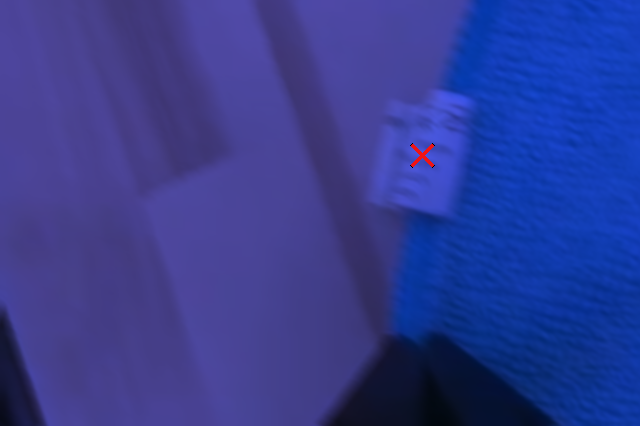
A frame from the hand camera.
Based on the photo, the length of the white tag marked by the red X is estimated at 2.1 cm.
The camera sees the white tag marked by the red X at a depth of 11.7 cm.
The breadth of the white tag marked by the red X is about 1.5 cm.
